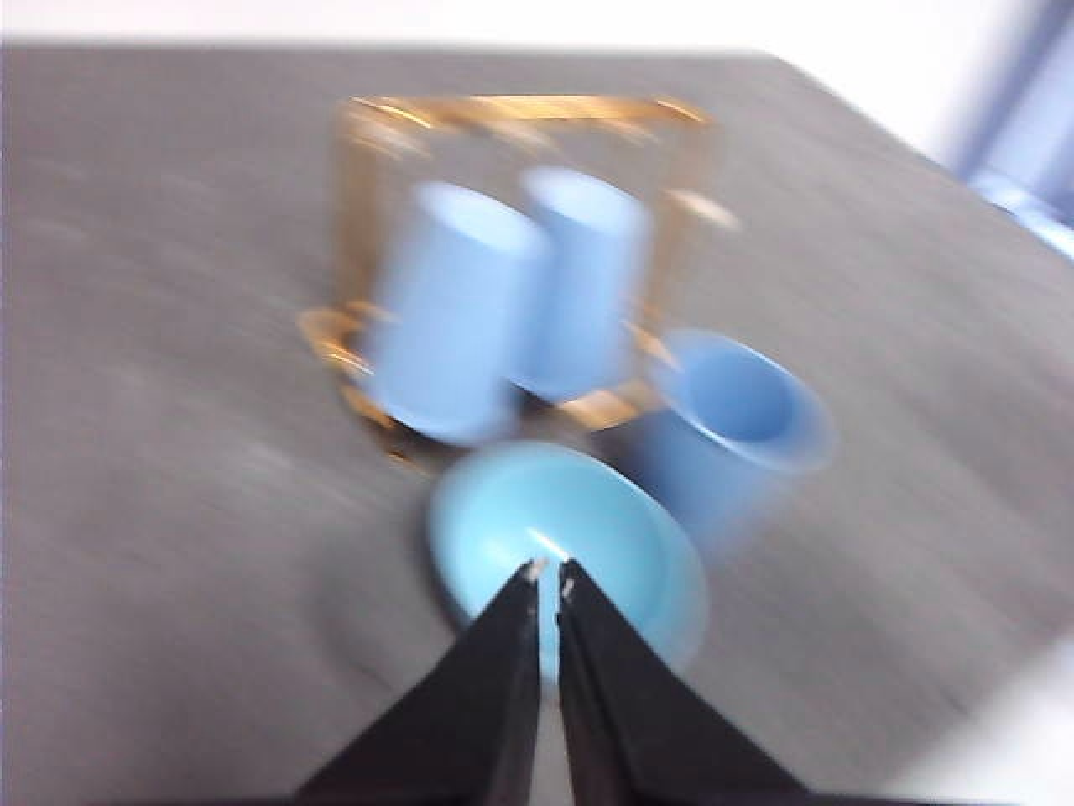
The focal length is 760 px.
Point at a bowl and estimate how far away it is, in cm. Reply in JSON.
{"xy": [621, 538], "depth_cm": 40.3}
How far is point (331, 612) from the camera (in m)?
0.374
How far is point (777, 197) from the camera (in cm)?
80.3
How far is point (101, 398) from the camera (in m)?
0.431
